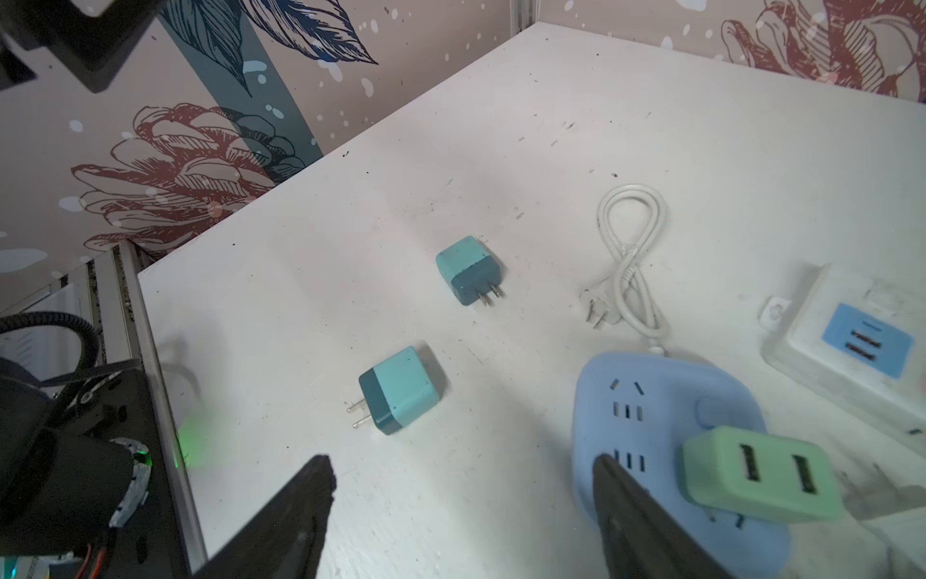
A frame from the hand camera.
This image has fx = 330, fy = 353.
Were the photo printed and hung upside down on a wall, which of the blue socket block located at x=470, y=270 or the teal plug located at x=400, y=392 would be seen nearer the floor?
The blue socket block
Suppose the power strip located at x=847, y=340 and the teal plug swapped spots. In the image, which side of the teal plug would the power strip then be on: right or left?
Left
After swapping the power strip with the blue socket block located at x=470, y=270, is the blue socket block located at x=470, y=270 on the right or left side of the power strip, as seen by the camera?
Right
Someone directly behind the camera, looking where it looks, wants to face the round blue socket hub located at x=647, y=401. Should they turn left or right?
Right
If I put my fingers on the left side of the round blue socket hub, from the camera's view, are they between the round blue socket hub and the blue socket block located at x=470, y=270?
Yes
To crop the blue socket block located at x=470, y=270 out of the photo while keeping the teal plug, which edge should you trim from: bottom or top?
Top
